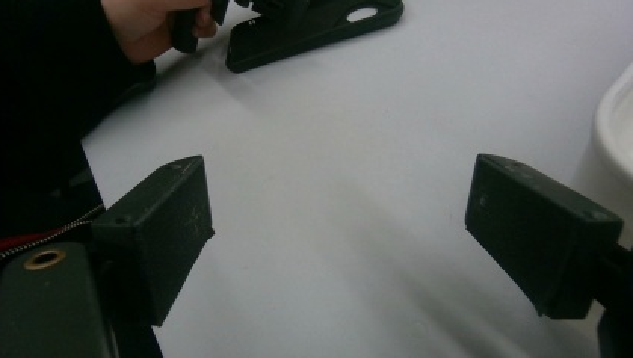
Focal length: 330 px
The segment joining pixel (503, 103) and the case @ (313, 33) has a length of 6.7 inches.
The case @ (313, 33) has a depth from the camera of 11.4 inches.
The distance separating pixel (517, 156) and pixel (617, 46) is roughly 4.2 inches.
From the viewpoint of this photo, pixel (517, 156) is 6.8 inches away.
Pixel (112, 283) and pixel (61, 175) sit about 12.9 inches from each other.
From where the picture was taken, pixel (617, 46) is about 7.8 inches away.
